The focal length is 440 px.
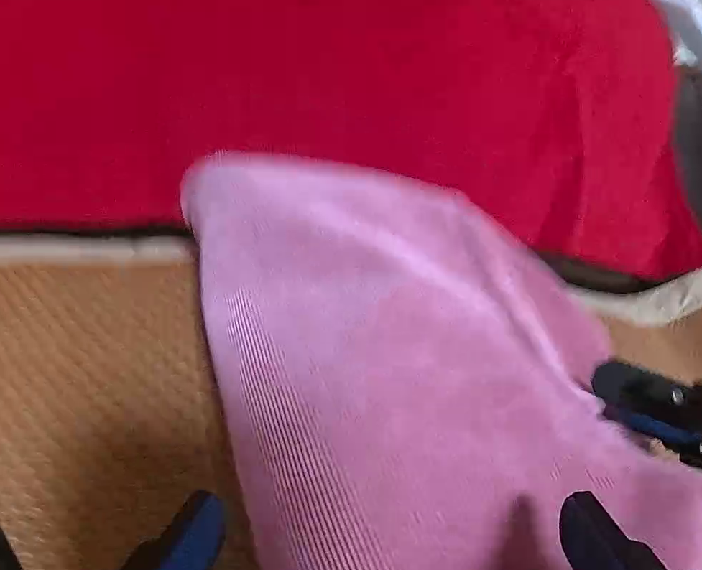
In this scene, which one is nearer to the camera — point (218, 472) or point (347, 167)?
point (218, 472)

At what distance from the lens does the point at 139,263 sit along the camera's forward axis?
0.26 metres

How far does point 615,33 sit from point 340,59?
0.47 metres

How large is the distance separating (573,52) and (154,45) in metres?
0.51

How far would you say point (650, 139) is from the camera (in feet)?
1.90

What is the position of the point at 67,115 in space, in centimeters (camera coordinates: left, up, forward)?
(25.7, 16.8, 32.3)

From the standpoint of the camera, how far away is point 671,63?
1.984 ft

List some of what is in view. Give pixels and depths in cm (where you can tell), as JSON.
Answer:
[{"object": "pink corduroy garment", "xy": [390, 426]}, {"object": "red cushion", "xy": [246, 39], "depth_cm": 37.6}, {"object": "woven tan mat", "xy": [31, 398], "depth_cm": 17.0}]

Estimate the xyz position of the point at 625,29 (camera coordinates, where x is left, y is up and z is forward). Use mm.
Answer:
(-426, 456, 537)

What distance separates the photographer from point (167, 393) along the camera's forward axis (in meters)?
0.20

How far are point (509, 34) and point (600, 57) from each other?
179mm

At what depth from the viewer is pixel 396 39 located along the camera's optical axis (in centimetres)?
42.0

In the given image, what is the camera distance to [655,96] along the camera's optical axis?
0.58 m

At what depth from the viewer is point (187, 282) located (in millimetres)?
261

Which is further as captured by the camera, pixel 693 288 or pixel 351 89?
pixel 693 288

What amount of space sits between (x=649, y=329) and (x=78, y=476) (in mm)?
616

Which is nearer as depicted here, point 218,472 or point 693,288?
point 218,472

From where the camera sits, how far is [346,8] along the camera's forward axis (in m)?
0.40
